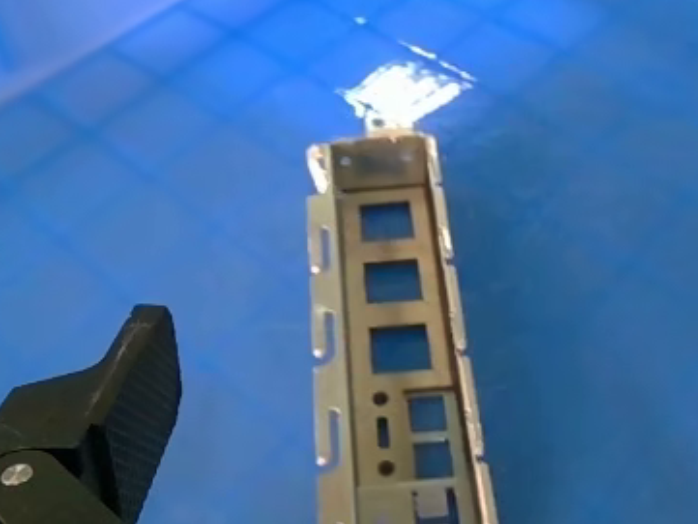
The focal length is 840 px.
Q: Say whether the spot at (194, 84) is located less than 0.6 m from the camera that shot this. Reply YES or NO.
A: YES
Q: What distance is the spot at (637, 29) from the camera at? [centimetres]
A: That's 29.4 cm.
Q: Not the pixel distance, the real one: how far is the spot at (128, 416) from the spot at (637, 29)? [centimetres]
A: Just about 23.8 cm.
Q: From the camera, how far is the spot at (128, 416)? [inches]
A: It's 5.1 in away.
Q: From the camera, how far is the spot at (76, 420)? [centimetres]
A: About 11.9 cm.
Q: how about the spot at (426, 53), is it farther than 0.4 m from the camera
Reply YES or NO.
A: NO
